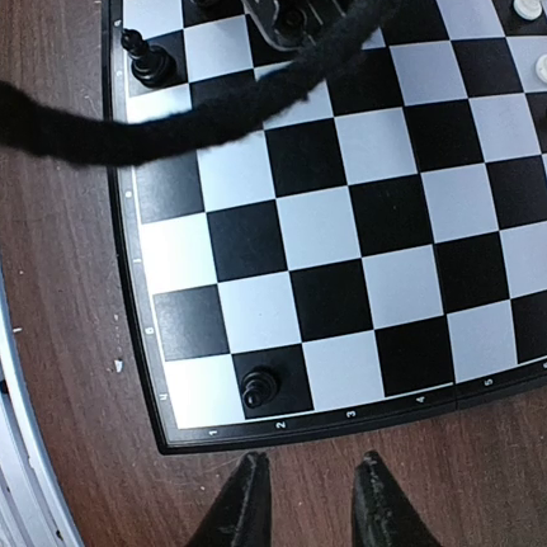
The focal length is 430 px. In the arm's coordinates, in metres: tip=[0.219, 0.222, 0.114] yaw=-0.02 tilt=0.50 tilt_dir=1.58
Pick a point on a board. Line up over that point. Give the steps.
Board: at (368, 249)
Where the gripper would land: (312, 383)
Error right in the picture ≈ 0.025 m
Error up in the picture ≈ 0.058 m
Picture right, in the arm's axes = (cos(yaw), sin(yaw)) = (cos(-0.02), sin(-0.02)) = (1.000, -0.020)
Picture up, in the arm's axes = (-sin(yaw), cos(yaw)) = (0.020, 1.000)
Move = error right * picture right + error up * picture up = 0.025 * (1.000, -0.020) + 0.058 * (0.020, 1.000) = (0.026, 0.058) m
Goal = tip + move = (0.219, 0.222) + (0.026, 0.058) = (0.245, 0.280) m
Length of the move = sqrt(0.026^2 + 0.058^2) = 0.064 m
Already lined up (within 0.02 m)? 0.064 >= 0.02, so no
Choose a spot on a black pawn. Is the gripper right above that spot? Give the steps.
Black pawn: at (259, 385)
Where the gripper would land: (312, 383)
Error right in the picture ≈ -0.022 m
Error up in the picture ≈ 0.001 m
Picture right, in the arm's axes = (cos(yaw), sin(yaw)) = (cos(-0.02), sin(-0.02)) = (1.000, -0.020)
Picture up, in the arm's axes = (-sin(yaw), cos(yaw)) = (0.020, 1.000)
Move = error right * picture right + error up * picture up = -0.022 * (1.000, -0.020) + 0.001 * (0.020, 1.000) = (-0.022, 0.001) m
Goal = tip + move = (0.219, 0.222) + (-0.022, 0.001) = (0.197, 0.223) m
Length of the move = sqrt((-0.022)^2 + 0.001^2) = 0.022 m
Lined up (within 0.02 m)? 0.022 >= 0.02, so no
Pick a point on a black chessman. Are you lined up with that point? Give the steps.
Black chessman: at (154, 65)
Where the gripper would land: (312, 383)
Error right in the picture ≈ -0.072 m
Error up in the picture ≈ 0.144 m
Picture right, in the arm's axes = (cos(yaw), sin(yaw)) = (cos(-0.02), sin(-0.02)) = (1.000, -0.020)
Picture up, in the arm's axes = (-sin(yaw), cos(yaw)) = (0.020, 1.000)
Move = error right * picture right + error up * picture up = -0.072 * (1.000, -0.020) + 0.144 * (0.020, 1.000) = (-0.069, 0.145) m
Goal = tip + move = (0.219, 0.222) + (-0.069, 0.145) = (0.150, 0.367) m
Length of the move = sqrt((-0.069)^2 + 0.145^2) = 0.161 m
Lined up (within 0.02 m)? 0.161 >= 0.02, so no
